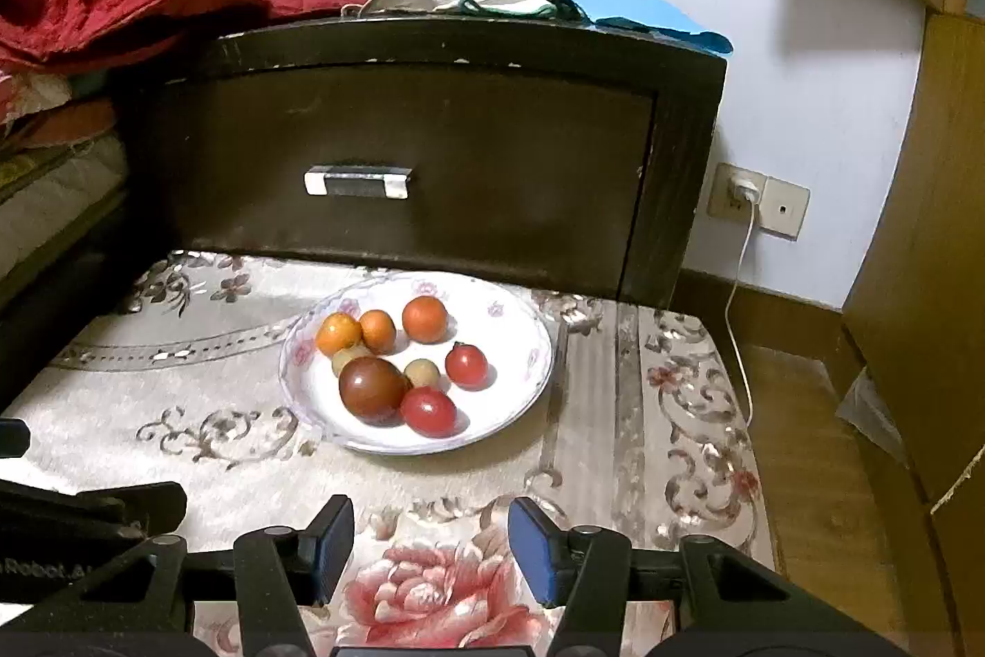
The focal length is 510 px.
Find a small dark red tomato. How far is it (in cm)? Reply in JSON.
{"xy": [430, 413], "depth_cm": 29.9}
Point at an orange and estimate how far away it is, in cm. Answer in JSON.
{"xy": [337, 331], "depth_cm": 34.7}
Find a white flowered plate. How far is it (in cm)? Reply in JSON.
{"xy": [487, 316], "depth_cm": 38.2}
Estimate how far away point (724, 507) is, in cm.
26.8
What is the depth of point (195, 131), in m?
0.401
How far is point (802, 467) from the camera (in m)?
0.620
